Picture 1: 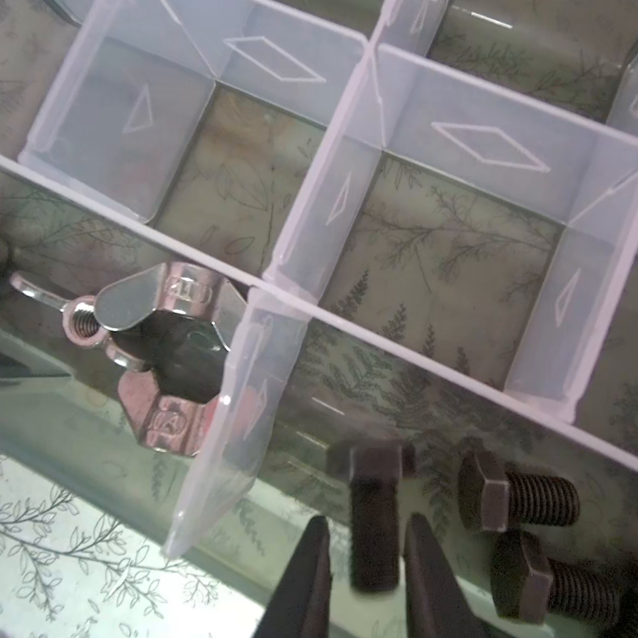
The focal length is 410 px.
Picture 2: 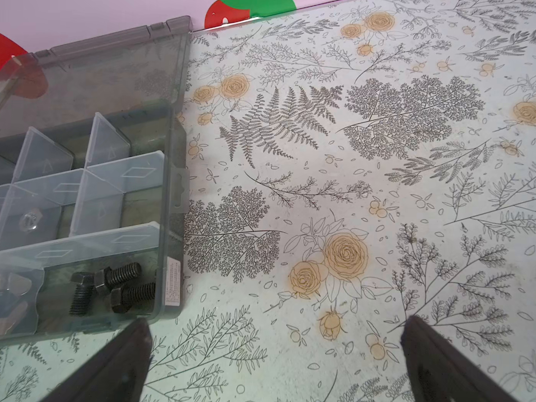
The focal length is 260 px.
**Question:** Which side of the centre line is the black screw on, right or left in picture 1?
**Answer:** Right.

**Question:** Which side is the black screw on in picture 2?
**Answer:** Left.

